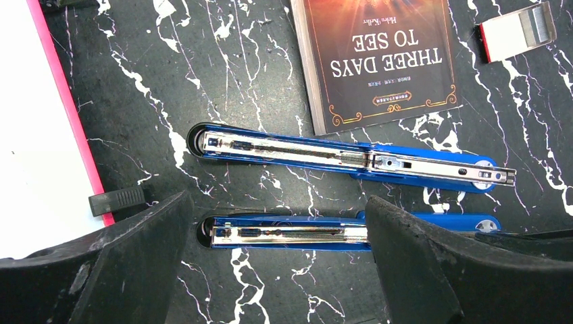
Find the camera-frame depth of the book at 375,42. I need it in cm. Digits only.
24.6
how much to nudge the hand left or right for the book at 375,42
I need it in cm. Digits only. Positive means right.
8.2
